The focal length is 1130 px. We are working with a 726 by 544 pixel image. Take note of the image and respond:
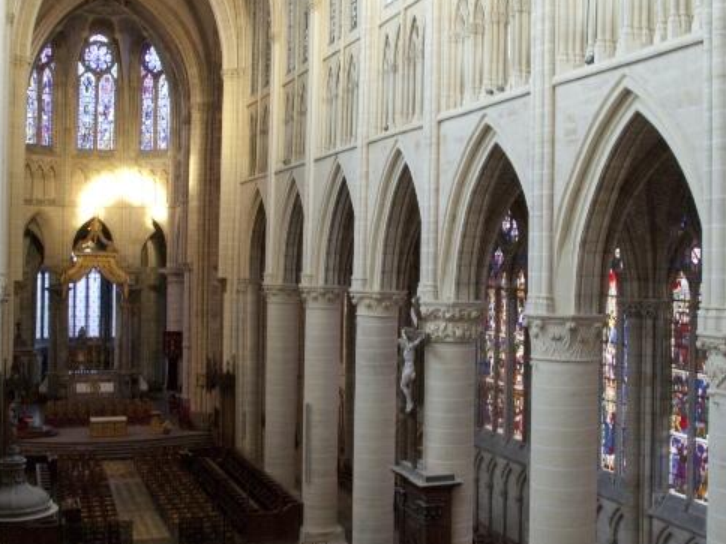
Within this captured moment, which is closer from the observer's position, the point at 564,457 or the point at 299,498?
the point at 564,457

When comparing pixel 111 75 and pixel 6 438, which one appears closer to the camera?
pixel 6 438

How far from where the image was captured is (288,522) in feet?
93.3

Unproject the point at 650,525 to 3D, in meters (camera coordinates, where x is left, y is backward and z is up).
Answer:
(-5.53, -21.90, -4.86)

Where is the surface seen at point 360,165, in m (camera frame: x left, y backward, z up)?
(0.05, -24.94, 2.36)

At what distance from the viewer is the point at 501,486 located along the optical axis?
90.6 feet

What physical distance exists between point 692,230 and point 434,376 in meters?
5.56

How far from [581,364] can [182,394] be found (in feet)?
107

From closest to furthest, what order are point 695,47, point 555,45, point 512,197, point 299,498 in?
point 695,47, point 555,45, point 512,197, point 299,498

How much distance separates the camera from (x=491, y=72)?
1868 cm

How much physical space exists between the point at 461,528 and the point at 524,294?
28.1 ft

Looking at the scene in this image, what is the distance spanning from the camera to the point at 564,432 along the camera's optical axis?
16347 mm

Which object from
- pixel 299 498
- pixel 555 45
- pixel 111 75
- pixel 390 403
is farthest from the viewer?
pixel 111 75

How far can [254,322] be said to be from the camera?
36390mm

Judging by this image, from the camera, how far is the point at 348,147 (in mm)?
26155

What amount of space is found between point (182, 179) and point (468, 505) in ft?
105

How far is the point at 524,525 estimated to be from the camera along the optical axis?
87.5ft

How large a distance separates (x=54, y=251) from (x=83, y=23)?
33.2ft

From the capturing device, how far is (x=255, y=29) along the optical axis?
37.1 meters

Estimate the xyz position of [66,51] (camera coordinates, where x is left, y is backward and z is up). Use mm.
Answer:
(13095, -49999, 9769)

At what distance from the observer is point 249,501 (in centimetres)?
2963

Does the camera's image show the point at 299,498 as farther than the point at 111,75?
No

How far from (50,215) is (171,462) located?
680 inches
